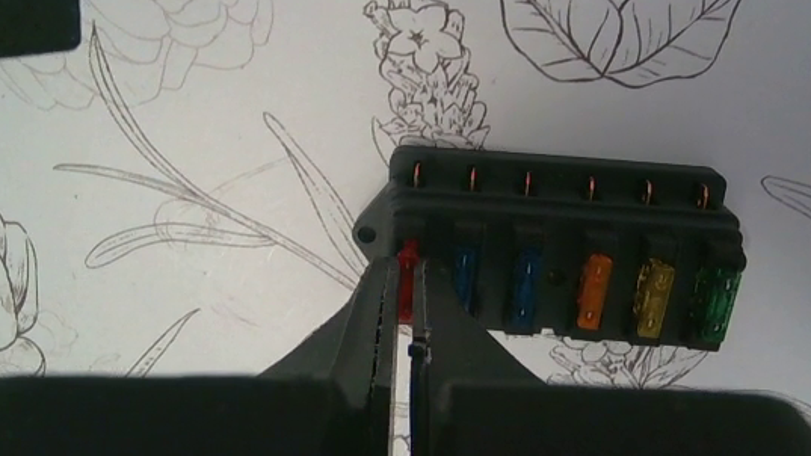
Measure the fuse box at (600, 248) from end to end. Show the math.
Actual span ≈ 10.6 cm
Edges: (354, 228), (745, 261)
Apparent span = √((745 − 354)² + (261 − 228)²) = 392 px
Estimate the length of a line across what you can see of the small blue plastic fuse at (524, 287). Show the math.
Actual span ≈ 2.1 cm
Edges: (521, 327), (529, 248)
Apparent span = √((529 − 521)² + (327 − 248)²) = 79 px
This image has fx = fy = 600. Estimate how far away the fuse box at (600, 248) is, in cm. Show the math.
Depth = focal length × actual span / apparent span = 600 × 10.6 / 392 = 16.2 cm
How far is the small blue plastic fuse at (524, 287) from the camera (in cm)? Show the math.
Depth = focal length × actual span / apparent span = 600 × 2.1 / 79 = 15.9 cm
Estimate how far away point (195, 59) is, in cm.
17.3
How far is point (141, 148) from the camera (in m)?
0.18
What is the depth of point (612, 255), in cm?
15.1
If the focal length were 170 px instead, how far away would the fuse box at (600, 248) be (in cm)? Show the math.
Depth = focal length × actual span / apparent span = 170 × 10.6 / 392 = 4.6 cm
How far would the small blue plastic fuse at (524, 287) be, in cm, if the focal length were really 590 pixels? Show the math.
Depth = focal length × actual span / apparent span = 590 × 2.1 / 79 = 15.7 cm
